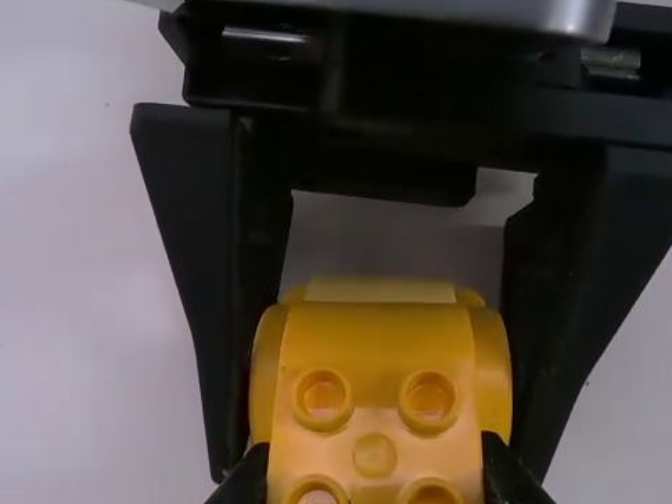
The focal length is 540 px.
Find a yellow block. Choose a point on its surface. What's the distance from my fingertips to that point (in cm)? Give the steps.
Where the fingertips would meet: pixel (372, 470), depth ≈ 9.5 cm
Yellow block: pixel (374, 396), depth ≈ 8.6 cm
Forward = object depth - fingertip depth = 8.6 - 9.5 = -0.9 cm
Right of the fingertips ≈ 0.0 cm
Down from the fingertips ≈ -1.5 cm
Total distance = √(forward² + right² + down²) = √((-0.9)² + 0.0² + (-1.5)²) = 1.7 cm
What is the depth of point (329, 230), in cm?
16.4
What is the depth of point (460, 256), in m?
0.16
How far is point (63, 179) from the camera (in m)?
0.17
